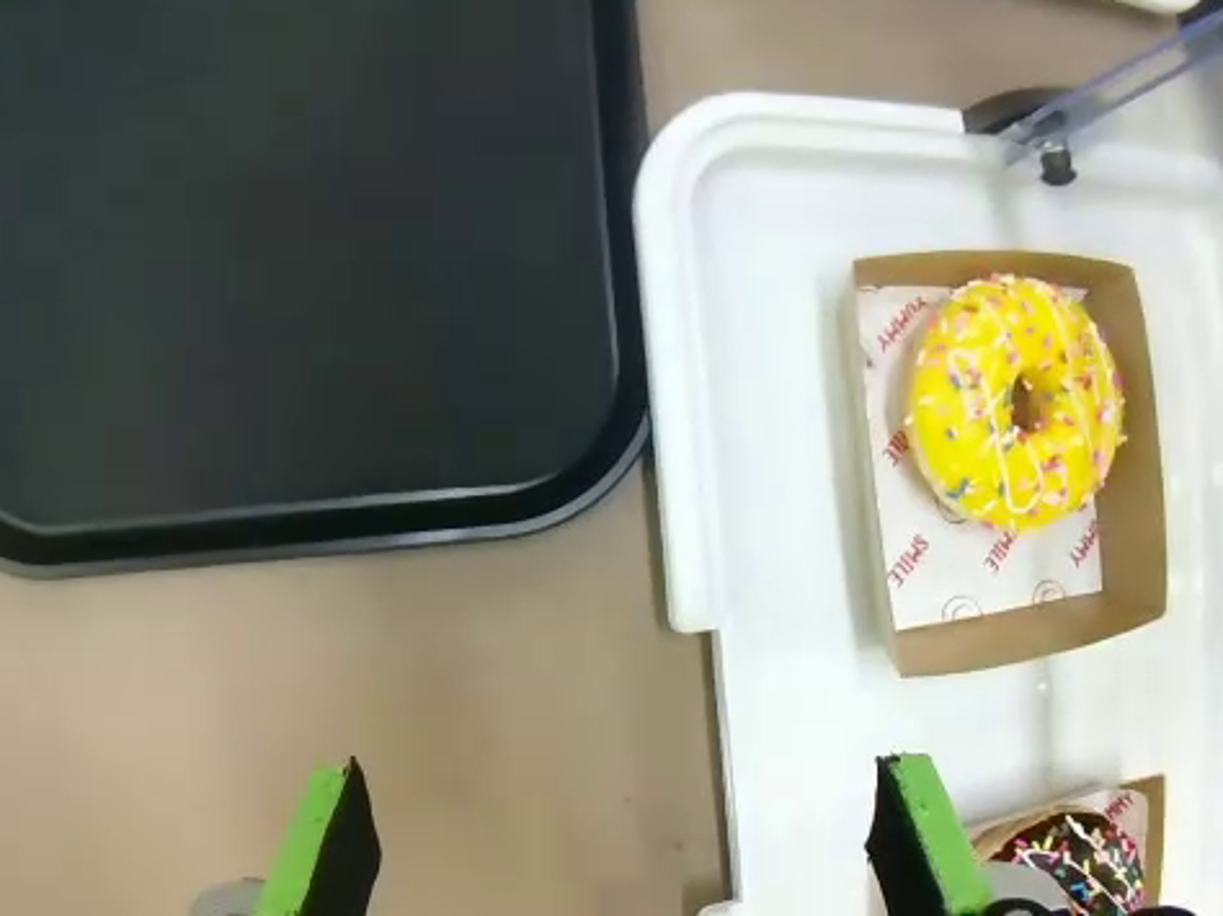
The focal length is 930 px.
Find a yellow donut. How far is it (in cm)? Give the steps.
Location: (976, 408)
Edge pixels: (1014, 277), (1014, 530)
Apparent span = 530 − 277 = 253 px
Physical span ≈ 9.0 cm
Depth = focal length × physical span / apparent span = 930 × 9.0 / 253 = 33.1 cm
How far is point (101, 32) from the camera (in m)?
0.261
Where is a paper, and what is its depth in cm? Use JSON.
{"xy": [953, 568], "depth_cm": 34.0}
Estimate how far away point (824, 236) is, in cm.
32.6
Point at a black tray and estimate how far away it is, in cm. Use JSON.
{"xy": [277, 150], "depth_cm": 28.0}
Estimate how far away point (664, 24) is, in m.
0.317
